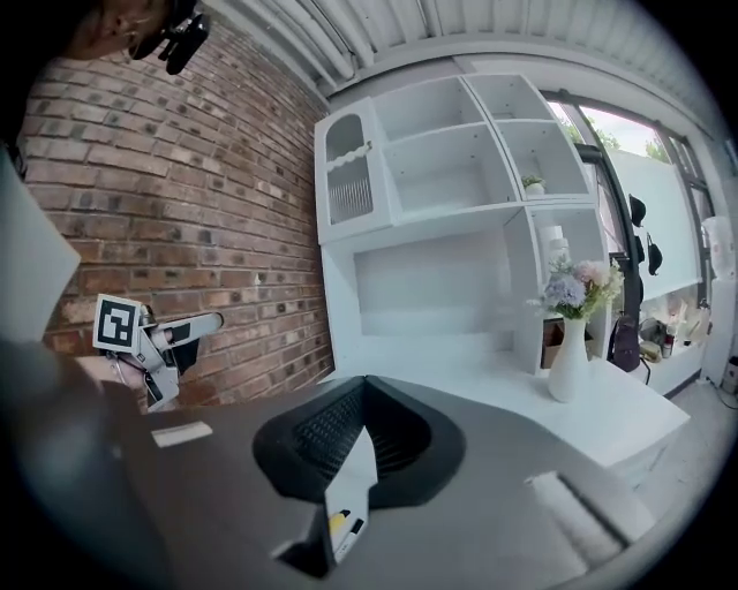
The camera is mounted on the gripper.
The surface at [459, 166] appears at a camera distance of 24.3 in.
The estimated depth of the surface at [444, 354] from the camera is 27.0 in.
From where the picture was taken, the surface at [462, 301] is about 29.5 in away.
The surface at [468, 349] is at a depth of 25.8 in.
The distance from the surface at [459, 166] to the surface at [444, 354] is 32.8 in.
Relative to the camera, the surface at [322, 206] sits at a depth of 24.9 in.
